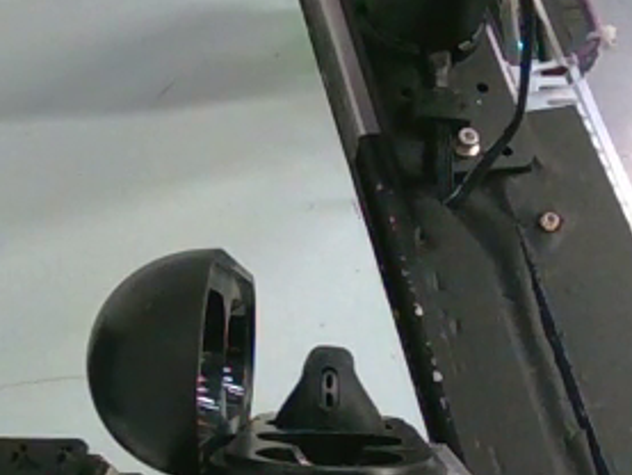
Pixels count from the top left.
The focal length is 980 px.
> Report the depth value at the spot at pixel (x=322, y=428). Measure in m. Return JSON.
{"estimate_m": 0.105}
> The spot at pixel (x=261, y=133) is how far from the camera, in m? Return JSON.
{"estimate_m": 0.478}
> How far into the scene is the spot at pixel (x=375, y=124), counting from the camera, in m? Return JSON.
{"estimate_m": 0.488}
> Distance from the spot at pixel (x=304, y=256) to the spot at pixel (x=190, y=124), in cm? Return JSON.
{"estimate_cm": 8.8}
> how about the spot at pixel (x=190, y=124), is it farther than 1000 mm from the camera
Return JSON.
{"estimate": false}
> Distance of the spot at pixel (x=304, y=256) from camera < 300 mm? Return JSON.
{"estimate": false}
